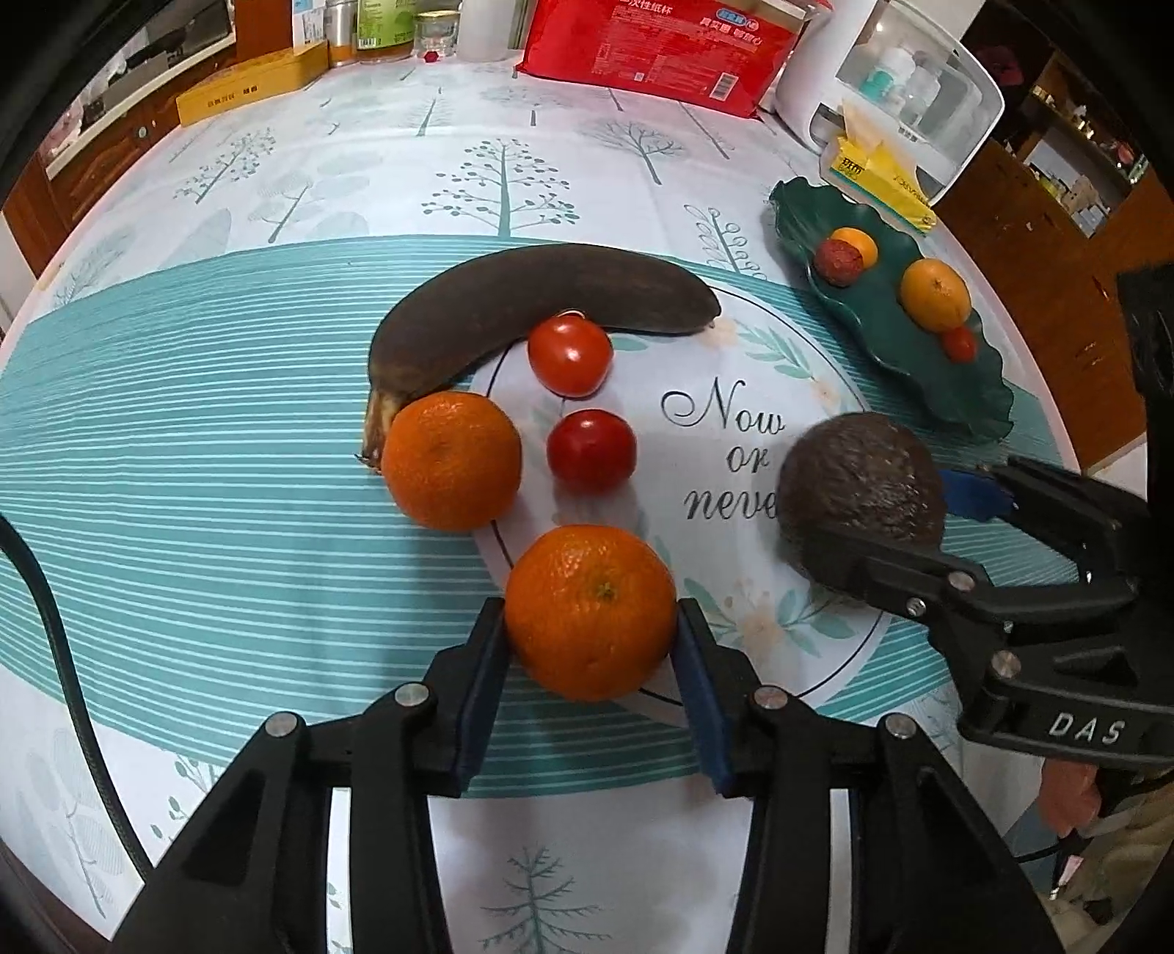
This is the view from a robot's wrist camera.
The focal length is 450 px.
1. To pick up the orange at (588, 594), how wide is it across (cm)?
4.1cm
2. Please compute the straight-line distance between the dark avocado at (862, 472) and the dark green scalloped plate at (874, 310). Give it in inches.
7.9in
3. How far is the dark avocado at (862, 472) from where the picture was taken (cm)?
11.1cm
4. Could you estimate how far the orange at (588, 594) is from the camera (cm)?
9.8cm
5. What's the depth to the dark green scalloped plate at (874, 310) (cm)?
23.3cm
